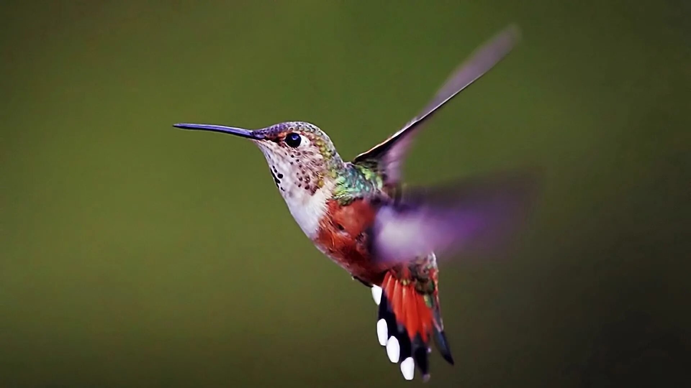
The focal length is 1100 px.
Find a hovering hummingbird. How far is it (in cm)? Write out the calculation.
Pixel: (389, 215)
Edges: (309, 123), (452, 361)
Size in the image = √((452 - 309)² + (361 - 123)²) = 278 px
Physical size ≈ 5.4 cm
Depth = focal length × physical size / size in the image = 1100 × 5.4 / 278 = 21.4 cm
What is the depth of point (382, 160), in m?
0.236
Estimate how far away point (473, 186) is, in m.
0.190
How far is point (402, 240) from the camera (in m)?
0.210
